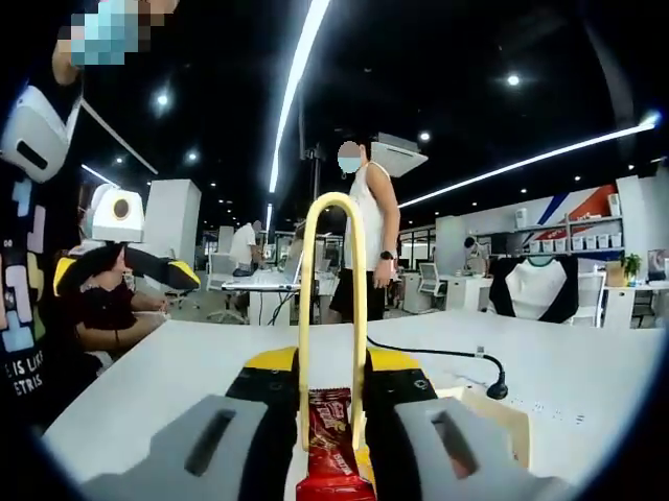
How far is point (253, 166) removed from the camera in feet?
13.197

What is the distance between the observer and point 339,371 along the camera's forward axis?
1.188 feet

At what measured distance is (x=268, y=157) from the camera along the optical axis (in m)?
3.713

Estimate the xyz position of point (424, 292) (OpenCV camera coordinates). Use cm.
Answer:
(164.9, 77.0, 360.6)

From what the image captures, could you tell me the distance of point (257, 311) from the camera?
1.872m

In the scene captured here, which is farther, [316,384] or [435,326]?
[435,326]

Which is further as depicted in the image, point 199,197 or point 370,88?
point 199,197

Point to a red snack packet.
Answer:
(332, 433)

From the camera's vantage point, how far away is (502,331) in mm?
497

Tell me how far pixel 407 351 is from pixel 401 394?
1.310ft

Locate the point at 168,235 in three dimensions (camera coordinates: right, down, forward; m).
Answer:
(-3.363, -0.291, 3.629)

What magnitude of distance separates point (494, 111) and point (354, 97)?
75.01 inches

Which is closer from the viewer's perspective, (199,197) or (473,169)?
(473,169)

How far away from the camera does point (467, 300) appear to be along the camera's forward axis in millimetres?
2705

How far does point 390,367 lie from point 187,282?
21.6 centimetres

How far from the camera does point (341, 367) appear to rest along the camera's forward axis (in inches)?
14.72

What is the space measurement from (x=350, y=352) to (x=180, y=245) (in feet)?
14.922

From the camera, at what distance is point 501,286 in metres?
0.775
